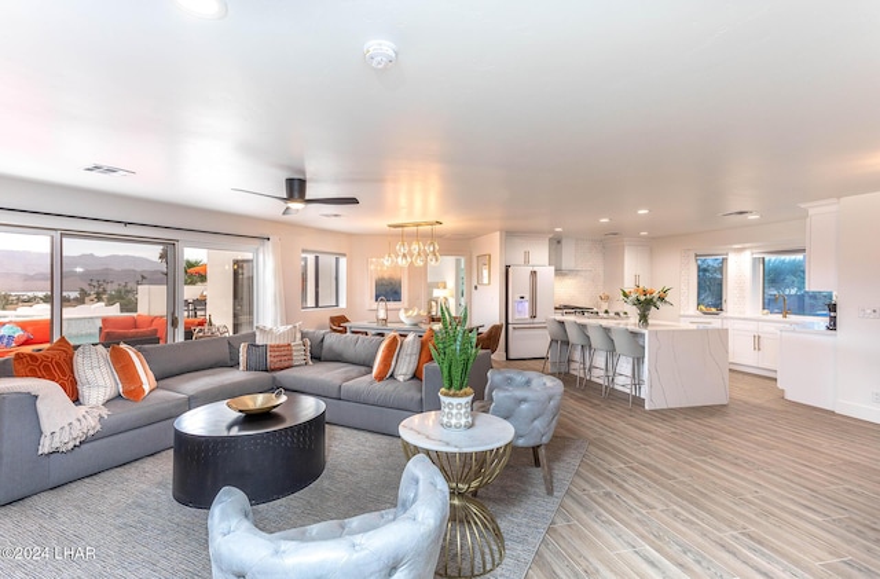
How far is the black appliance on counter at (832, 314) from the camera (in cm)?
531.6
